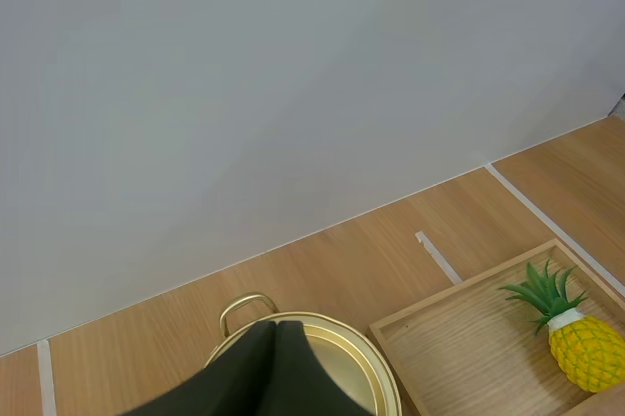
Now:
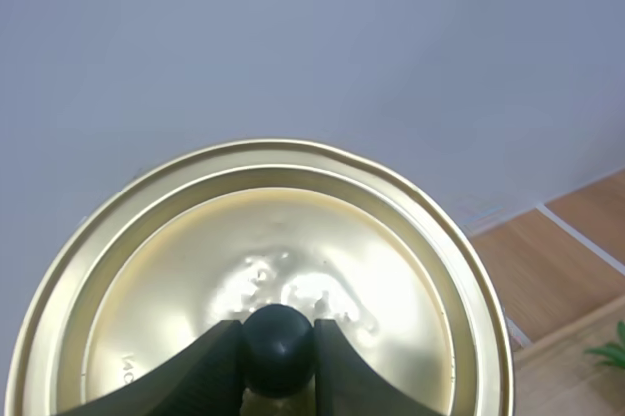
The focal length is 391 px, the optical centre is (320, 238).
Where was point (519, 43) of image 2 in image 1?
[459, 18]
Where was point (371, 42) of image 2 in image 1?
[323, 15]
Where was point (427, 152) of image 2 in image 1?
[378, 113]
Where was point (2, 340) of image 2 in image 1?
[4, 266]
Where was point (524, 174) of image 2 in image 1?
[471, 135]
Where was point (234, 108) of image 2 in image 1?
[203, 70]
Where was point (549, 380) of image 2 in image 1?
[471, 311]
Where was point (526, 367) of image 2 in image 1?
[454, 301]
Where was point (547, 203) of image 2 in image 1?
[494, 163]
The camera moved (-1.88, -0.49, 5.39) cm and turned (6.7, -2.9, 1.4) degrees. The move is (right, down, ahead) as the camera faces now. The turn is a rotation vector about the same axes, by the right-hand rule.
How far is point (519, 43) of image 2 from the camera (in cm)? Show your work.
Match in image 1: (459, 18)
Lens distortion: small
Corrected for the turn = (459, 18) rotated by (-6.7, 2.9, -1.4) degrees = (468, 68)
Shift in x = 468 - 519 = -51 px
Pixels from centre = 468 - 320 = 148 px
Depth = (focal length × move right - pixels from centre × move ahead) / shift = (391 × (-1.88) - 148 × 5.39) / (-51) = (-735.08 - 797.72) / (-51) = -1532.8 / (-51) = 30.1 cm
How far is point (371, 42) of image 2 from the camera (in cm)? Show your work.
Match in image 1: (323, 15)
Lens distortion: small
Corrected for the turn = (323, 15) rotated by (-6.7, 2.9, -1.4) degrees = (337, 72)
Shift in x = 337 - 371 = -34 px
Pixels from centre = 337 - 320 = 17 px
Depth = (focal length × move right - pixels from centre × move ahead) / shift = (391 × (-1.88) - 17 × 5.39) / (-34) = (-735.08 - 91.63) / (-34) = -826.71 / (-34) = 24.3 cm
